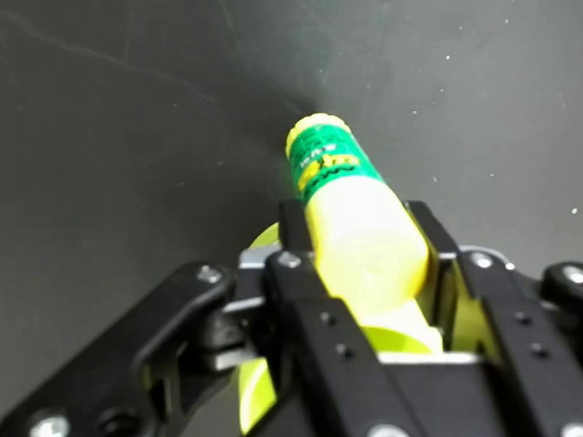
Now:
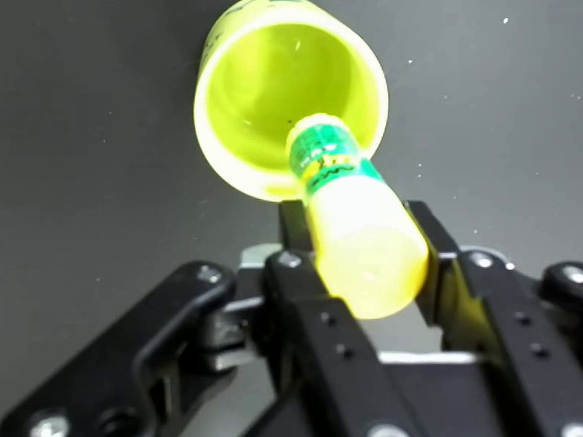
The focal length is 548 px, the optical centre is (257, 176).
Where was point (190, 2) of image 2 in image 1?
[220, 230]
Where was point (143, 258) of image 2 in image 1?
out of view
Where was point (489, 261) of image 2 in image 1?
on the gripper
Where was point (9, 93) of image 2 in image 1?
[32, 334]
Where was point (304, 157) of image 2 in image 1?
moved
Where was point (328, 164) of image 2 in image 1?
moved
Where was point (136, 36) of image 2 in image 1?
[164, 268]
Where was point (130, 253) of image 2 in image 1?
out of view
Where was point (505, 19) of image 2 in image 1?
[574, 210]
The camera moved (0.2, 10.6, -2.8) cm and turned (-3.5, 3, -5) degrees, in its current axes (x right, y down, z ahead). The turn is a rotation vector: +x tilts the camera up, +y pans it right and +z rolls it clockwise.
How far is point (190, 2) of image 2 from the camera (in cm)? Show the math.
Same point in image 1: (220, 230)
Lens distortion: small
With the camera's turn undone = (220, 230) rotated by (3.5, -3, 5) degrees = (188, 192)
Shift in y = 192 - 2 = 190 px
Pixels from centre = 192 - 176 = 16 px
Depth = (focal length * move down - pixels from centre * move ahead) / shift = (548 * 10.6 - 16 * (-2.8)) / 190 = (5808.8 - (-44.8)) / 190 = 5853.6 / 190 = 30.8 cm
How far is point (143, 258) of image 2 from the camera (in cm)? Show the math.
Same point in image 1: out of view, so can't triangulate
Depth by eye ~ 37.7 cm
